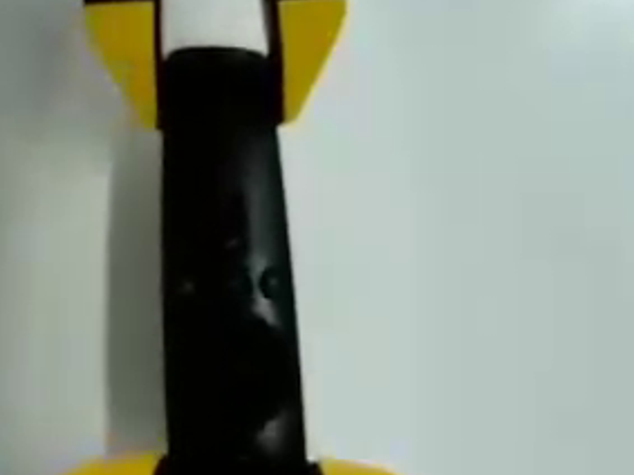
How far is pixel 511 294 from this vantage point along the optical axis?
0.212 m

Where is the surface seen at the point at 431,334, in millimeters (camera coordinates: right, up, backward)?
(48, -40, -189)

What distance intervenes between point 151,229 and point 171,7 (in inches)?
4.48

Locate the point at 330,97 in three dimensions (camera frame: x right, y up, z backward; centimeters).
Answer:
(0.7, 6.4, -21.1)

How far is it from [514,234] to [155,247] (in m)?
0.169

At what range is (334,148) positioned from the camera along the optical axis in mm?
202

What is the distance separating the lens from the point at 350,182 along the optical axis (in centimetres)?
19.9

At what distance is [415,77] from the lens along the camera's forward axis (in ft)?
0.777

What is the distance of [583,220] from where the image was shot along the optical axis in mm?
252

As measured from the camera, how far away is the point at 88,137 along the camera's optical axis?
0.539 feet

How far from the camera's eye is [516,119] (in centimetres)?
25.7

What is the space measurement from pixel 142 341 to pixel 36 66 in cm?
12.5

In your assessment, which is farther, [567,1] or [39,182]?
[567,1]

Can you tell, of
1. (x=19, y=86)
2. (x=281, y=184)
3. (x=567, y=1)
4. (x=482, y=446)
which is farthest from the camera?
(x=567, y=1)

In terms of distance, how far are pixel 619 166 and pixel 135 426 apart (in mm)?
337

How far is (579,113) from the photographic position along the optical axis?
29.1 cm

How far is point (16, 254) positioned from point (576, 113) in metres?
0.337

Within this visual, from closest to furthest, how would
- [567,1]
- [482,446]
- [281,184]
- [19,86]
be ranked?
1. [281,184]
2. [19,86]
3. [482,446]
4. [567,1]

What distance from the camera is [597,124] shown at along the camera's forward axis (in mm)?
296

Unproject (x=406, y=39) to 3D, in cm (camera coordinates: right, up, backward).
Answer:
(5.3, 10.9, -24.6)

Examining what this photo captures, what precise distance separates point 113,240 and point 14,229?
0.037 m

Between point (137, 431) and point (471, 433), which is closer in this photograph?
point (137, 431)

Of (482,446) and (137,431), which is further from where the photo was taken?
(482,446)
